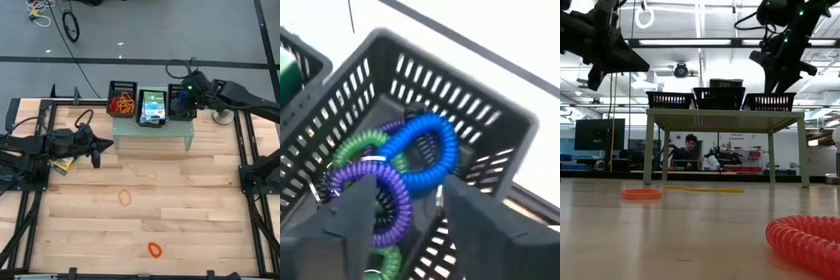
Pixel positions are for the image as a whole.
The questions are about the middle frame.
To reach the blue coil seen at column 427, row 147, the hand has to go right.
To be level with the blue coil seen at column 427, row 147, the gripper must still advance 2.2 in.
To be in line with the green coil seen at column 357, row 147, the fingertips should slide 1.3 in left.
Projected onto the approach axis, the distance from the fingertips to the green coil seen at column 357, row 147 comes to 2.3 in.
